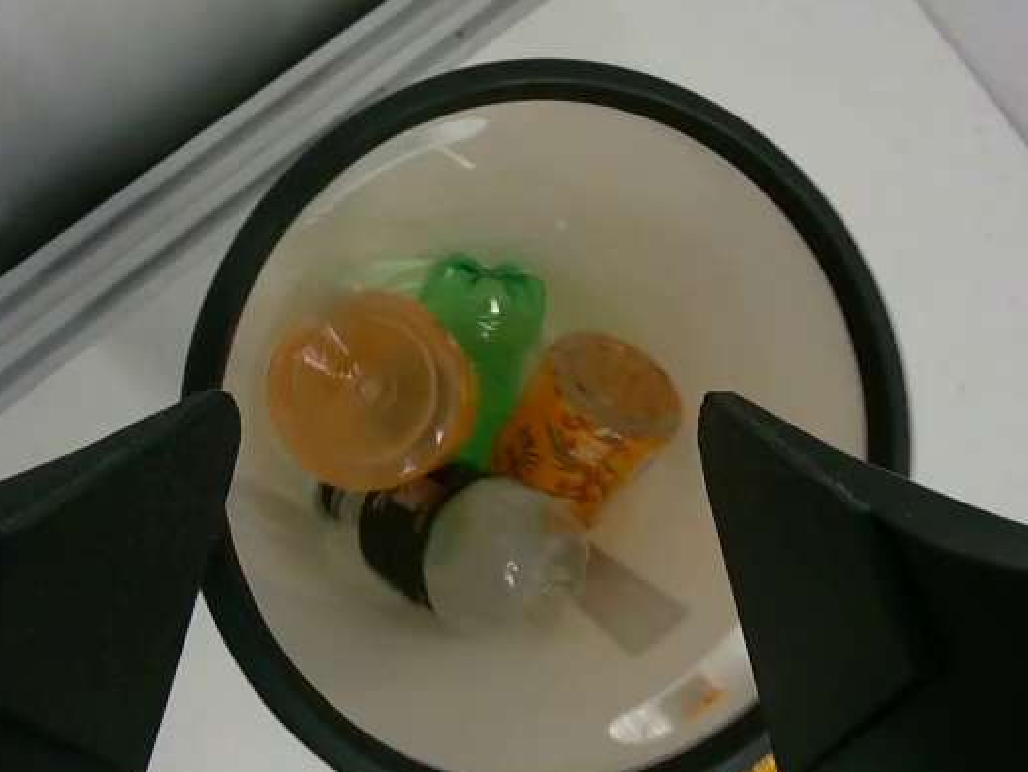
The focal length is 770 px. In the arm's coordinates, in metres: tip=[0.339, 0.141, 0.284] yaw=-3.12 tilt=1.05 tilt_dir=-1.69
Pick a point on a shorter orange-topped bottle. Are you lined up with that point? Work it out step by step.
Shorter orange-topped bottle: at (369, 382)
Where the gripper would land if lowered straight down: (410, 419)
Gap right in the picture ≈ -0.012 m
Gap up in the picture ≈ 0.011 m
Picture right, in the arm's axes = (cos(yaw), sin(yaw)) = (cos(-3.12), sin(-3.12)) = (-1.000, -0.022)
Picture up, in the arm's axes = (-sin(yaw), cos(yaw)) = (0.022, -1.000)
Move = gap right · picture right + gap up · picture up = -0.012 · (-1.000, -0.022) + 0.011 · (0.022, -1.000) = (0.012, -0.011) m
Target = tip + move = (0.339, 0.141) + (0.012, -0.011) = (0.351, 0.130) m
Distance to move = √(0.012² + (-0.011)²) = 0.016 m
Lined up (within 0.02 m)? 0.016 < 0.02, so yes
